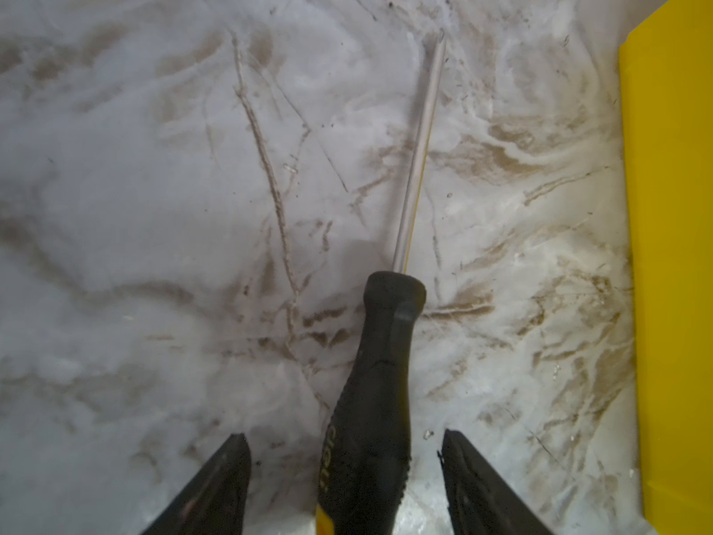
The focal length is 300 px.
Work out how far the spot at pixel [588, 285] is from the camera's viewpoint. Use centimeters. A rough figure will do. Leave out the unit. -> 14
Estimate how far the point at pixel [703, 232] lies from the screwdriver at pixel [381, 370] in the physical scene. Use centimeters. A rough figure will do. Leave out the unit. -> 14
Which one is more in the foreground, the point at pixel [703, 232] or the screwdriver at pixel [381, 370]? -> screwdriver
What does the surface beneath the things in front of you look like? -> It is a glossy, whitish-grey surface with brown marble-like veins.
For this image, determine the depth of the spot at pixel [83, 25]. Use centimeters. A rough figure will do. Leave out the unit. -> 10
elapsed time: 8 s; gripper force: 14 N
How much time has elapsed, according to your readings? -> The elapsed time is 8 s.
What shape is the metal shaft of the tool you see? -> It is long, thin and straight, like a rod.
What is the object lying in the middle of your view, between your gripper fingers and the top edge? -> A screwdriver
